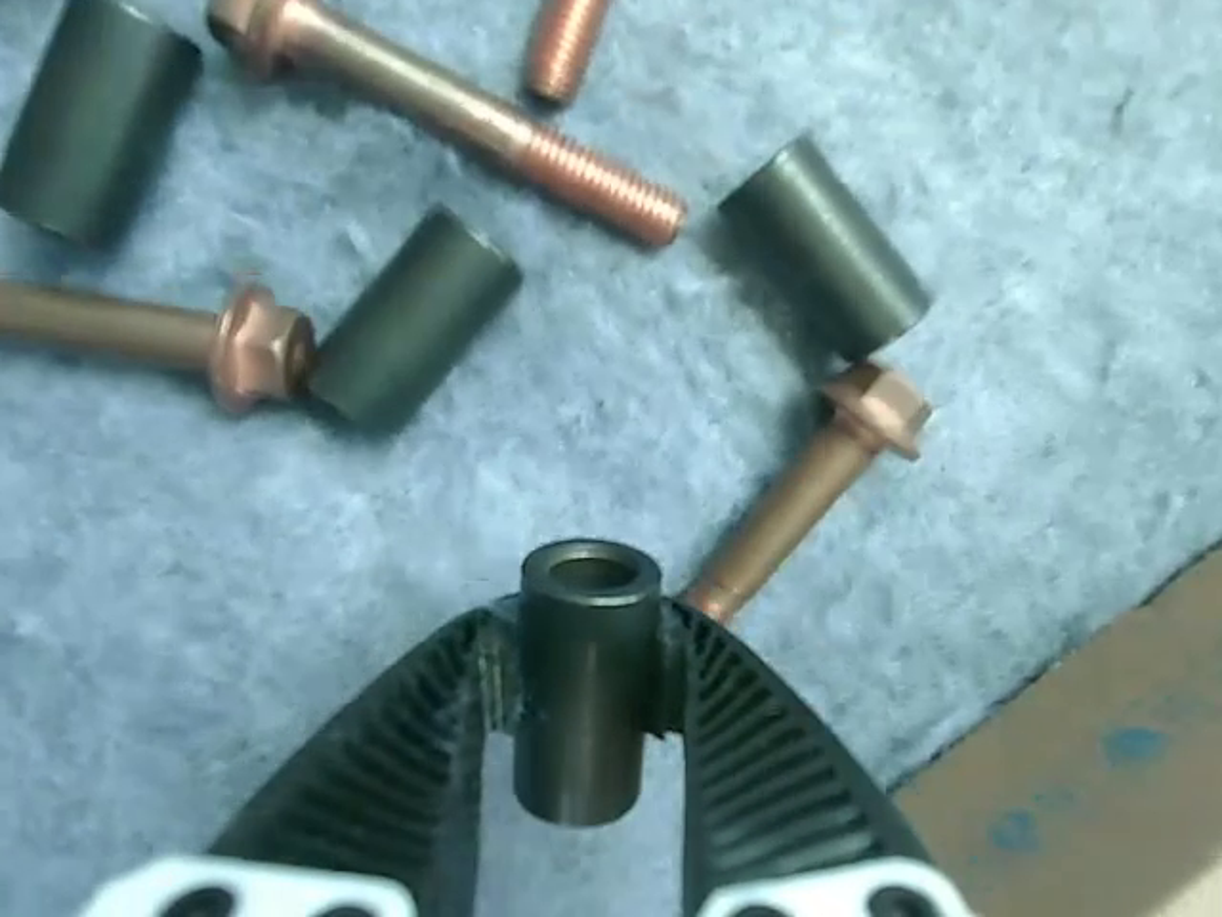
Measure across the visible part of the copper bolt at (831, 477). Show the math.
Actual size ≈ 4.4 cm
Opposite edges: (751, 596), (900, 377)
Size in pixels = √((900 - 751)² + (596 - 377)²) = 265 px
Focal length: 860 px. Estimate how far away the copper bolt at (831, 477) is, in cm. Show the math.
Depth = focal length · actual size / size in pixels = 860 · 4.4 / 265 = 14.3 cm
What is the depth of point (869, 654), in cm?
15.6
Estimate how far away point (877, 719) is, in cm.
15.8
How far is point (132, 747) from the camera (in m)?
0.143
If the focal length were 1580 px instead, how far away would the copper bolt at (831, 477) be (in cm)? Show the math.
Depth = focal length · actual size / size in pixels = 1580 · 4.4 / 265 = 26.2 cm
